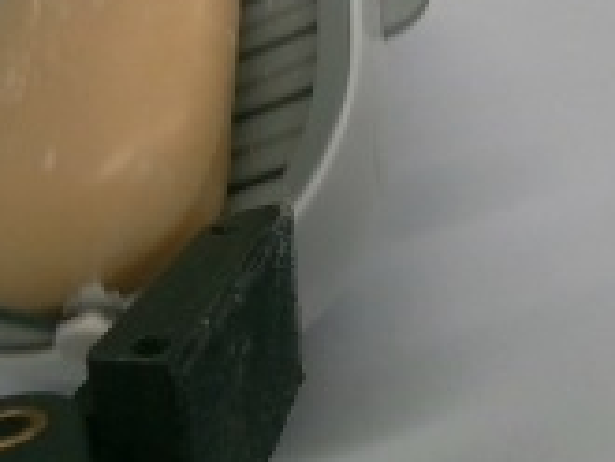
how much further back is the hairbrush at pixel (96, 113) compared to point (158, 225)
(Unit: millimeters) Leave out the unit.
Not in view.

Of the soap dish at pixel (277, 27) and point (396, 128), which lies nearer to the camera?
soap dish at pixel (277, 27)

